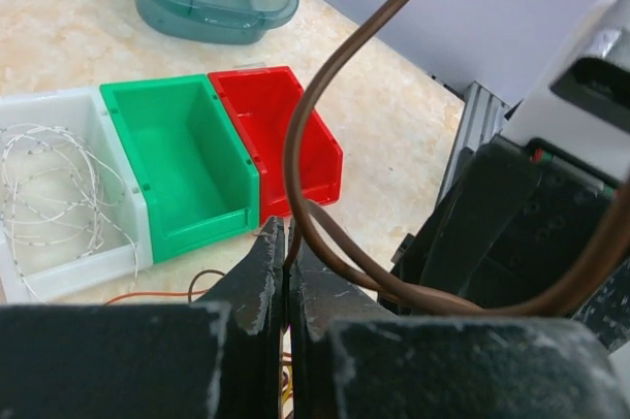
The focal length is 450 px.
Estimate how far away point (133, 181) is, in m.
0.405
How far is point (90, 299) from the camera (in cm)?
41.1
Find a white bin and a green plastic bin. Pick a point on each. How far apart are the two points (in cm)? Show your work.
White bin: pixel (59, 274), depth ~ 37.2 cm
Green plastic bin: pixel (196, 171), depth ~ 52.9 cm
Gap in the image plane ~ 12.0 cm
Depth gap = 52.9 - 37.2 = 15.7 cm
Total distance = sqrt(gap in the image plane**2 + depth gap**2) = sqrt(12.0**2 + 15.7**2) = 19.8 cm
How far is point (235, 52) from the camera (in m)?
0.672
